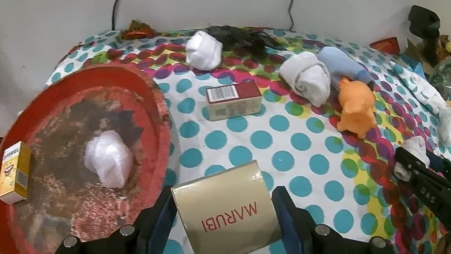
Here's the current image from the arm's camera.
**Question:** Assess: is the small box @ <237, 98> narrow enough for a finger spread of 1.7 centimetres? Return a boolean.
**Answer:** False

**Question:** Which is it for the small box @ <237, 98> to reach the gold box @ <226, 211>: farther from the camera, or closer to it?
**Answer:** closer

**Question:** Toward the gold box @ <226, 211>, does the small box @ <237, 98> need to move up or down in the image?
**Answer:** down

